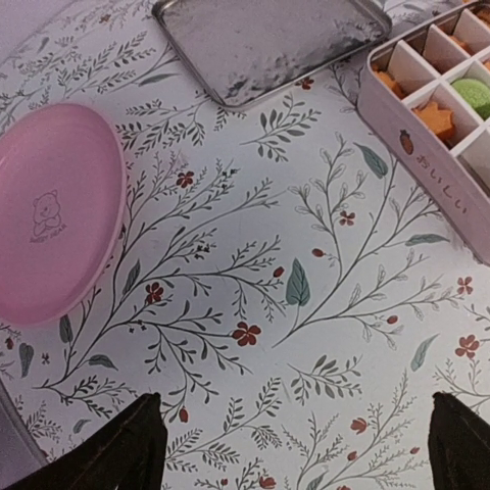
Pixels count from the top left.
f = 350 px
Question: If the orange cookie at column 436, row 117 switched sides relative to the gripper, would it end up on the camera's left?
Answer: yes

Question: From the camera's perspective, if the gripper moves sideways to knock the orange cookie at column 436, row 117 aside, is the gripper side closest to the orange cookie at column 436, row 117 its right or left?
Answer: right

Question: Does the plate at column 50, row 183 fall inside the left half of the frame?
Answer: yes

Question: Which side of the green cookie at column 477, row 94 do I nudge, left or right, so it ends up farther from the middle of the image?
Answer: left

